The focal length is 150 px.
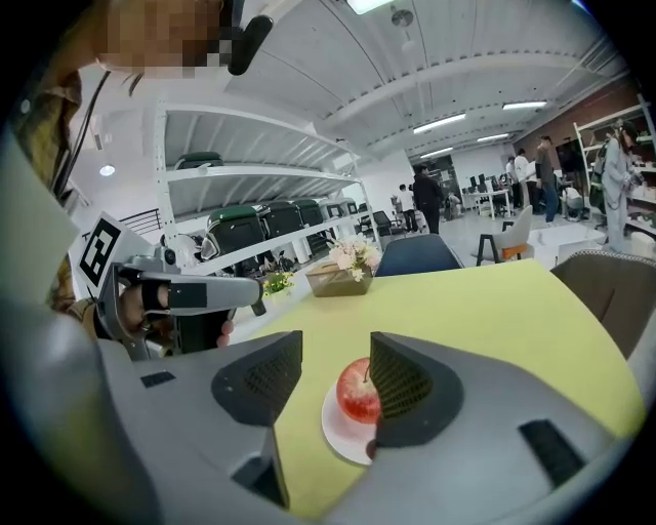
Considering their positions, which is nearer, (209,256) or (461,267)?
(461,267)

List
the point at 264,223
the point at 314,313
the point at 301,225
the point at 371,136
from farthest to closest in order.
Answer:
the point at 371,136 → the point at 301,225 → the point at 264,223 → the point at 314,313

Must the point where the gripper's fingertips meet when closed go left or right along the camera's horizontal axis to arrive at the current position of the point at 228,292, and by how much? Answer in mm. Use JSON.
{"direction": "left", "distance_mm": 76}

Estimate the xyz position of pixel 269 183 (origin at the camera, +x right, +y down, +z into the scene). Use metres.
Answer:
(-0.451, -0.547, 1.010)

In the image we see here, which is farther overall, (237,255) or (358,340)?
(237,255)

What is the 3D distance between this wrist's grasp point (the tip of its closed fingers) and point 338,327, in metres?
0.28

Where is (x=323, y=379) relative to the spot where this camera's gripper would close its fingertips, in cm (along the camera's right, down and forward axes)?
(-0.7, 16.0, 12.5)

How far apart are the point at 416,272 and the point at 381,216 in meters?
3.35

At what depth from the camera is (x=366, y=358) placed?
173 millimetres

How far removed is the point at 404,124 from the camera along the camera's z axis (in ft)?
9.54

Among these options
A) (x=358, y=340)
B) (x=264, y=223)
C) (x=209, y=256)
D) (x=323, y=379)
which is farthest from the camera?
(x=264, y=223)

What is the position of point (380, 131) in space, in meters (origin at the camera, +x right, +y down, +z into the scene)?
(1.248, -3.222, 3.187)

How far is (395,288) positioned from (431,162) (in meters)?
6.13

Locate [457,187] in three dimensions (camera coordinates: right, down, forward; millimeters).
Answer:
(4344, -2468, 4188)

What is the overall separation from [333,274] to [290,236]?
50.5 centimetres

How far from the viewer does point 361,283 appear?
47.2 cm

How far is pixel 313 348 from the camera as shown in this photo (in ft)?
1.05

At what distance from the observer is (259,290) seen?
0.13m

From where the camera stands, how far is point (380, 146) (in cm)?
376.0

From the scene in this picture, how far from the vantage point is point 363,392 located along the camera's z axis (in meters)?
0.13

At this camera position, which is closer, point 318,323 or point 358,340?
point 358,340

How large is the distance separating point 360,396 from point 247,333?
2.278 feet

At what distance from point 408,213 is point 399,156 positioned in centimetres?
192.3

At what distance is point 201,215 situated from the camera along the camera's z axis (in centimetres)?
97.8

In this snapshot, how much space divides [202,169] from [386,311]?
912 millimetres

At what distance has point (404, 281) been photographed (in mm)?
472

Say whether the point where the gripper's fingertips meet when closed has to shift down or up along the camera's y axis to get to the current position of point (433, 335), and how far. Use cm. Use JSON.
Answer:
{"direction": "down", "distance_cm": 9.0}
